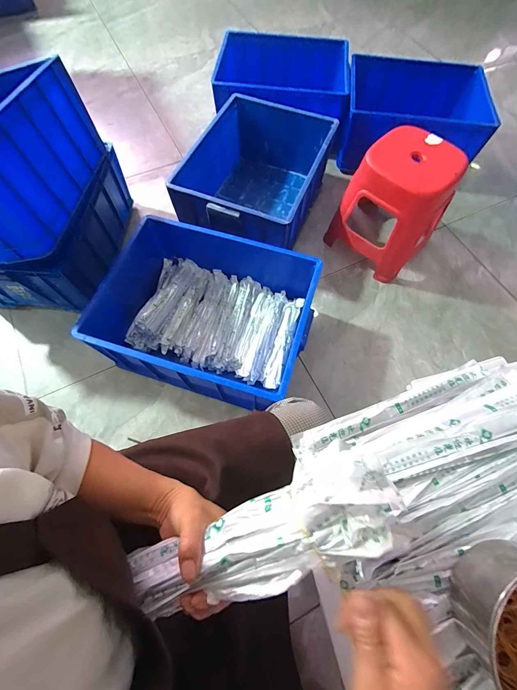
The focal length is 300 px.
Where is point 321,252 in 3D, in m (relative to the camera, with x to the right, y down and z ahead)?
(0.228, -0.336, 1.078)

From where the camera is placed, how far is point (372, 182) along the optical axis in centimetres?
84.7

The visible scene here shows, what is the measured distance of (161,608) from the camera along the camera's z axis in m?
0.253

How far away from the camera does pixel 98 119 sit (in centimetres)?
138.5

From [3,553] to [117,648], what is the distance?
9.8cm

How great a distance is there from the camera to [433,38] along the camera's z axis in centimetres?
154.7

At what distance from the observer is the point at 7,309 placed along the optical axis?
98.2cm

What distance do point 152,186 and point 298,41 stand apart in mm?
907

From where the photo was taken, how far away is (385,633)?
197 millimetres

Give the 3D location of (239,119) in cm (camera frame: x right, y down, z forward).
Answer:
(-7.3, -86.4, 113.3)

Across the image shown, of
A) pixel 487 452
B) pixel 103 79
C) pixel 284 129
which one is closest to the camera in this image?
pixel 487 452

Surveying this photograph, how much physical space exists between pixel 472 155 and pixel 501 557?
4.416 ft

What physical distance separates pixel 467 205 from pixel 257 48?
110.8 centimetres

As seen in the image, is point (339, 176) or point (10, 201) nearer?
point (10, 201)

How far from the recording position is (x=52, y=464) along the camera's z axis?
27.5 centimetres

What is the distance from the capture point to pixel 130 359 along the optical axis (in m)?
0.881

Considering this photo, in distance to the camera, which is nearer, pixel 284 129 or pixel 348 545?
pixel 348 545

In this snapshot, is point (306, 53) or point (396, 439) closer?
point (396, 439)

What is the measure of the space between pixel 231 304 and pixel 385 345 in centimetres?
50.9

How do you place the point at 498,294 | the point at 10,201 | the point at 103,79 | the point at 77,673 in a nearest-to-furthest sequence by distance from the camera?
the point at 77,673, the point at 10,201, the point at 498,294, the point at 103,79

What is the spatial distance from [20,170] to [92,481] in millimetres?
734

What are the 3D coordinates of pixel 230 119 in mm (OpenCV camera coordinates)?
(-104, -850, 1114)

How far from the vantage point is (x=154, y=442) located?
42.0 cm
